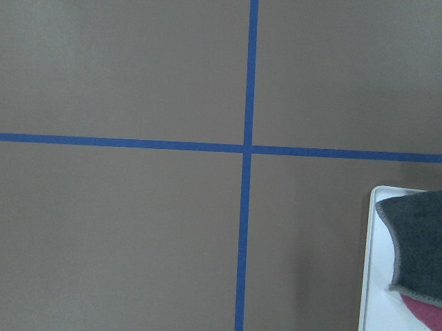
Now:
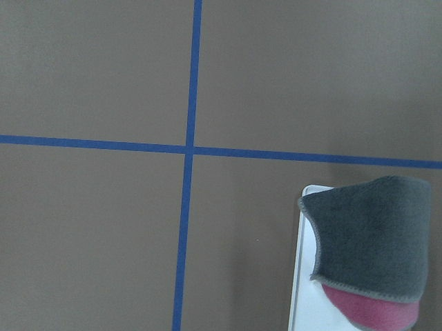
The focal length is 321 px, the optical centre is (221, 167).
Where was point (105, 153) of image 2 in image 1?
[162, 153]
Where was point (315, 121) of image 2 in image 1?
[383, 116]
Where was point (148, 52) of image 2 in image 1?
[204, 47]
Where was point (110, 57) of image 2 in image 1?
[166, 54]
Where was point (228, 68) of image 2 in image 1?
[287, 61]
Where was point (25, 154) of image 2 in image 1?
[84, 155]
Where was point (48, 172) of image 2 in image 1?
[107, 172]
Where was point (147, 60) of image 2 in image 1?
[203, 56]
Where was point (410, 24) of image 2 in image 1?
out of view
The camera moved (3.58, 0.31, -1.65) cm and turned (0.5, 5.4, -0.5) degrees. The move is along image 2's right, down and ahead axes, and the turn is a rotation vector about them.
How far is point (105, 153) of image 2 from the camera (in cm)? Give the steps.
Match in image 1: (162, 153)
Lens distortion: small
Without the rotation = (162, 153) rotated by (-0.5, -5.4, 0.5) degrees = (130, 155)
Shift in x = 130 - 105 = 25 px
Pixels from centre = 130 - 221 = -91 px
Depth = (focal length * move right - pixels from centre * move ahead) / shift = (321 * 3.58 - (-91) * (-1.65)) / 25 = (1149.18 - 150.15) / 25 = 999.03 / 25 = 40.0 cm
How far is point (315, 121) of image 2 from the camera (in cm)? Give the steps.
Match in image 1: (383, 116)
Lens distortion: small
Without the rotation = (383, 116) rotated by (-0.5, -5.4, 0.5) degrees = (347, 122)
Shift in x = 347 - 315 = 32 px
Pixels from centre = 347 - 221 = 126 px
Depth = (focal length * move right - pixels from centre * move ahead) / shift = (321 * 3.58 - 126 * (-1.65)) / 32 = (1149.18 - (-207.9)) / 32 = 1357.08 / 32 = 42.4 cm
